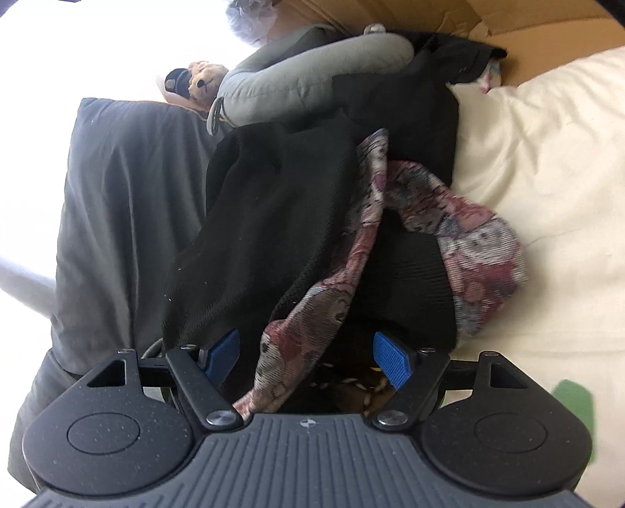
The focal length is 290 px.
Q1. What is the depth value of the surface at x=263, y=142? Answer in a sentence.
A1. The surface at x=263, y=142 sits about 0.268 m away.

Q2. Distance of the surface at x=491, y=348 relative to the surface at x=494, y=249? Answer in a sentence.
A2. The distance is about 0.063 m.

Q3. Give the depth of the surface at x=361, y=325 relative to the camera. Answer in a sentence.
A3. I'd say 0.158 m.

Q4. What's the range from the camera to the surface at x=491, y=348? Tell me briefly.
A4. Looks like 0.152 m.

Q5. the depth at the surface at x=259, y=19? Answer in a sentence.
A5. It's 0.355 m away.

Q6. How far does the camera sit from the surface at x=95, y=273? Tell me briefly.
A6. 0.378 m from the camera.

Q7. Can you tell me whether the surface at x=494, y=249 or the surface at x=404, y=394 is closer to the camera? Answer in a sentence.
A7. The surface at x=404, y=394 is closer to the camera.

